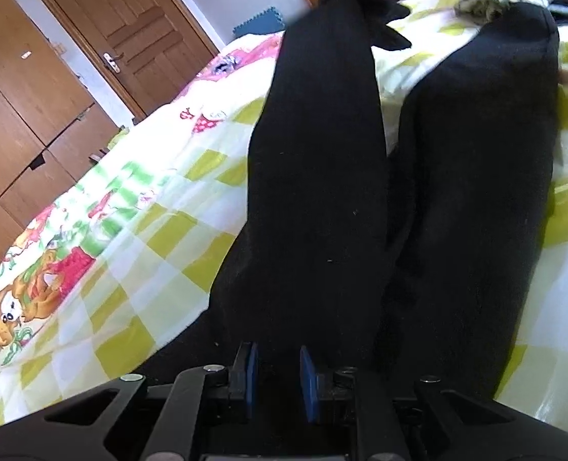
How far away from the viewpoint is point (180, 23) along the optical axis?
8.769ft

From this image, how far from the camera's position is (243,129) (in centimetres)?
52.7

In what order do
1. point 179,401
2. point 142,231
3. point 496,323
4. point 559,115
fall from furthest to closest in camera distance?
point 142,231, point 559,115, point 496,323, point 179,401

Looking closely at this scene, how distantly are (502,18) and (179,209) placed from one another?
45.3cm

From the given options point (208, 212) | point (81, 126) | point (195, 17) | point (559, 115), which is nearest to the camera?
point (559, 115)

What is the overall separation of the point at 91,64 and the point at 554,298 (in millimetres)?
2977

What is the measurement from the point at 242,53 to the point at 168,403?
4.428 feet

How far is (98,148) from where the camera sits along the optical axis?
6.715 ft

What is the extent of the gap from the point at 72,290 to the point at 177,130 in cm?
40.4

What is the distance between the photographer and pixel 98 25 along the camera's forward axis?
2.29m

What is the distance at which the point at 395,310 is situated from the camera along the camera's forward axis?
0.539 feet

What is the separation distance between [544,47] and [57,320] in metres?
0.66

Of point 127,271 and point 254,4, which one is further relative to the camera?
point 254,4

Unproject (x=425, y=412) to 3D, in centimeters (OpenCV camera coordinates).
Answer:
(3.3, 4.2, 7.6)

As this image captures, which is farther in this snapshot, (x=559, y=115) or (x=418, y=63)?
(x=418, y=63)

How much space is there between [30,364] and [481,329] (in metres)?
0.44

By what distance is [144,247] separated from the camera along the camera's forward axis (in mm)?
422

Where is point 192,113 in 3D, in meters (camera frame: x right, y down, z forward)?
(-0.200, -0.264, 0.799)

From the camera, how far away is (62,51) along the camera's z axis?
7.179 ft

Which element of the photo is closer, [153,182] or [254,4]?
[153,182]

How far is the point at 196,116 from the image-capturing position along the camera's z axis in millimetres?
759

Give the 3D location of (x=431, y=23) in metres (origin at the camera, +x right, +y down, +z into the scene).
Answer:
(0.232, -0.332, 0.499)

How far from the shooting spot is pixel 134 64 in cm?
253.5
